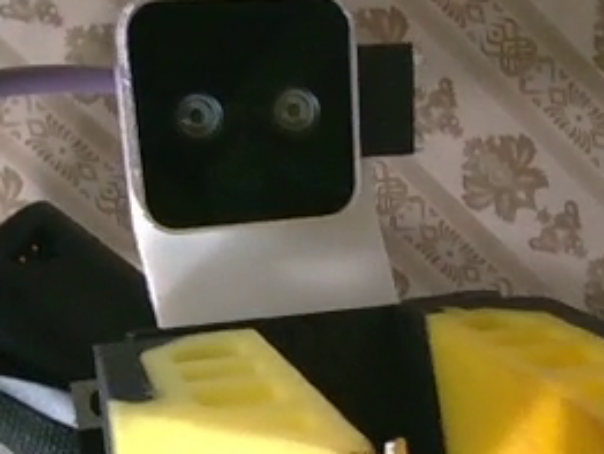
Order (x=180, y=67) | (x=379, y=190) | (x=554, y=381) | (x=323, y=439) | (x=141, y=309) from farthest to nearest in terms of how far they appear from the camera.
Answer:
(x=379, y=190) → (x=141, y=309) → (x=180, y=67) → (x=554, y=381) → (x=323, y=439)

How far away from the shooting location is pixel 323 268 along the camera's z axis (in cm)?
18.4

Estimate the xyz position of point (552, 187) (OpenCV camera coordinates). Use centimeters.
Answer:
(19.4, -3.0, 69.3)

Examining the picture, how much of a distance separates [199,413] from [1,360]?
143 millimetres

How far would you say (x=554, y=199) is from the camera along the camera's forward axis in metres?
0.69

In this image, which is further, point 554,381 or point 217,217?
point 217,217

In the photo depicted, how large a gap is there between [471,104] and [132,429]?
61.5cm

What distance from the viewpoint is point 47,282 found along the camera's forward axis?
9.37 inches

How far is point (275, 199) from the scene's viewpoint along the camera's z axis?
0.595ft

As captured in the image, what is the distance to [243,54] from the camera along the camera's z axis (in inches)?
6.91

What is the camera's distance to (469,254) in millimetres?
702

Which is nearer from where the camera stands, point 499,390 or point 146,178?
point 499,390

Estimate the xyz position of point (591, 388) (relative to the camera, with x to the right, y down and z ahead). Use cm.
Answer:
(3.6, 2.0, 10.9)

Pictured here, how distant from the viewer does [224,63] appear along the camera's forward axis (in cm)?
17.5

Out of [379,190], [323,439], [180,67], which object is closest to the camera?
[323,439]

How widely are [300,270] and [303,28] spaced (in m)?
0.05

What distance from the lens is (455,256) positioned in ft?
2.31

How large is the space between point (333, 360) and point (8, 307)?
0.10 m

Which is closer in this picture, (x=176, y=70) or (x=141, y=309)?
(x=176, y=70)

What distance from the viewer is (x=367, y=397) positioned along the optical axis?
16.9 centimetres

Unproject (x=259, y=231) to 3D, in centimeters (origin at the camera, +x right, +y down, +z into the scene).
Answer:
(-0.8, 0.1, 18.2)

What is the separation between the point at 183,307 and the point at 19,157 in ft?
1.88

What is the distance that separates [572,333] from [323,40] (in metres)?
0.07
